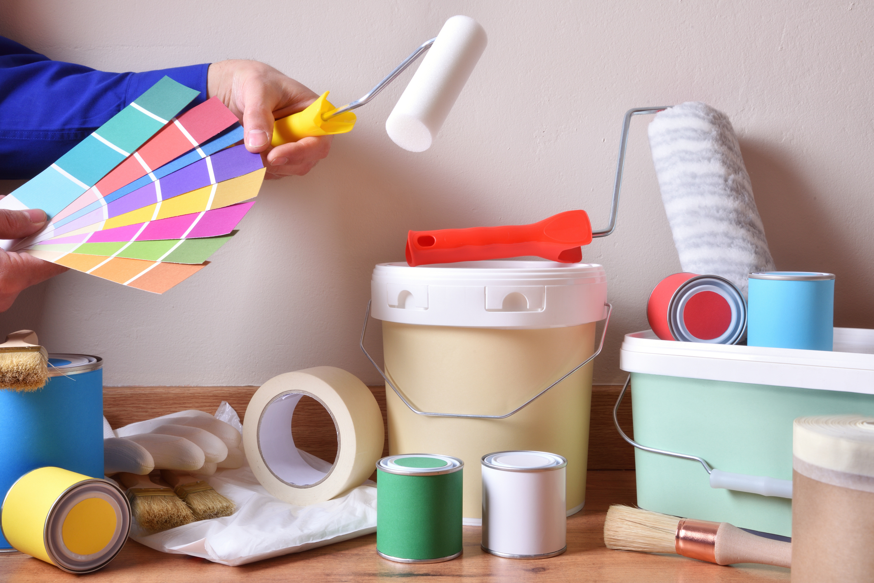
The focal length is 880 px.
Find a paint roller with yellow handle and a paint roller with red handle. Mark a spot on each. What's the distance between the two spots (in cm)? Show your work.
Paint roller with yellow handle: pixel (414, 98), depth ~ 72.8 cm
Paint roller with red handle: pixel (524, 237), depth ~ 83.3 cm
Offset across the image ~ 14.8 cm
Depth offset = 83.3 - 72.8 = 10.5 cm
Straight-line distance = sqrt(offset across the image**2 + depth offset**2) = sqrt(14.8**2 + 10.5**2) = 18.1 cm
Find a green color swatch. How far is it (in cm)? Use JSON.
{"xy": [149, 248], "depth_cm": 72.4}
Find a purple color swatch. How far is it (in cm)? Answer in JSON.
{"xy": [174, 185], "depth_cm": 79.3}
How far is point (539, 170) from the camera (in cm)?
96.5
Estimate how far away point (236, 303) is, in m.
0.970
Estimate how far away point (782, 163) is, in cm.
96.1
